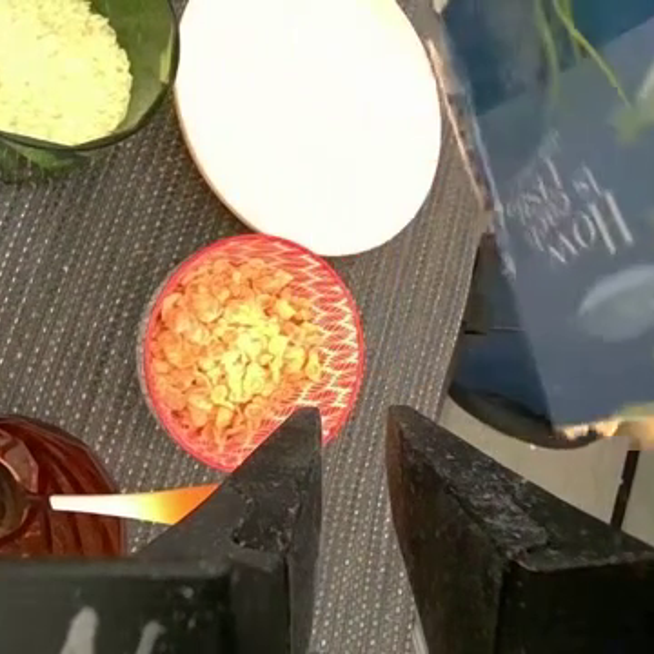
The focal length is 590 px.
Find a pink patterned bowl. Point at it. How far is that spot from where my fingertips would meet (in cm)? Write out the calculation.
Where the fingertips would meet: pixel (357, 437), depth: about 11.0 cm
Pink patterned bowl: pixel (249, 346), depth: about 28.8 cm
Ahead = object depth - fingertip depth = 28.8 - 11.0 = 17.8 cm
Right of the fingertips: about -3.6 cm
Down from the fingertips: about -1.3 cm
Total distance = sqrt(ahead^2 + right^2 + down^2) = sqrt(17.8^2 + (-3.6)^2 + (-1.3)^2) = 18.2 cm
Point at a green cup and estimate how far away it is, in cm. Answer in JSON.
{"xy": [44, 73], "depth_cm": 21.9}
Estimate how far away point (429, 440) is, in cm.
9.0
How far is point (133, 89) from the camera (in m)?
0.226
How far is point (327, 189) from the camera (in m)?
0.357
